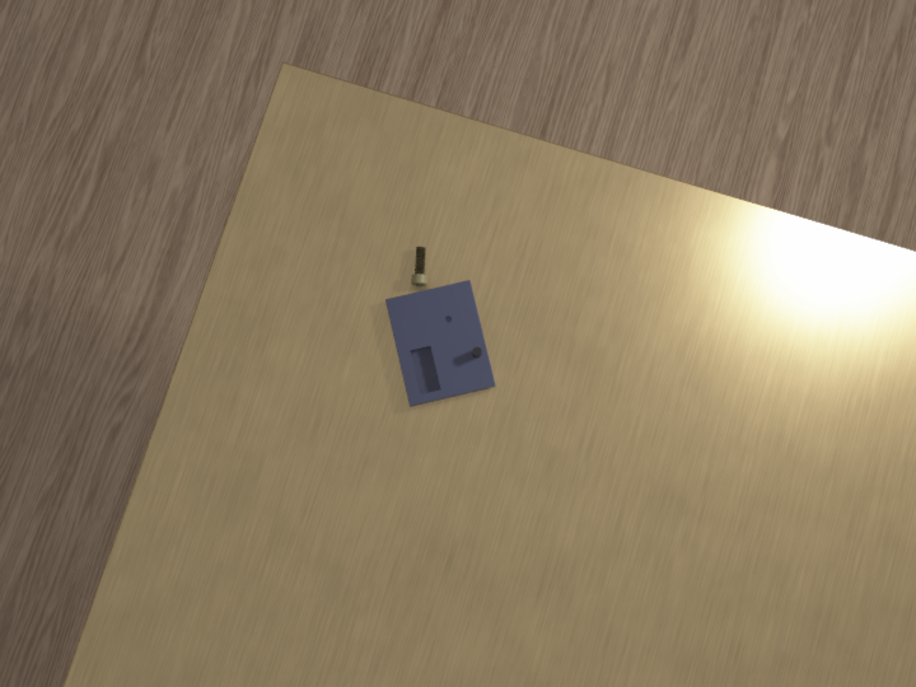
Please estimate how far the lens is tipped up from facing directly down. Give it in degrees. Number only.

8

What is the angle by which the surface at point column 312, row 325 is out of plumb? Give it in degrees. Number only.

90

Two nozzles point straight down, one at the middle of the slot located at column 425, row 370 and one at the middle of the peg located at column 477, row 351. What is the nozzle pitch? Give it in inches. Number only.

2

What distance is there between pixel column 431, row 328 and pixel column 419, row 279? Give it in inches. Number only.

2

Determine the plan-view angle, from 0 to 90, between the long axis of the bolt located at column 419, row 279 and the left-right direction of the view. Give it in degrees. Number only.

87

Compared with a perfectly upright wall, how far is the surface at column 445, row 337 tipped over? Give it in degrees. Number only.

90

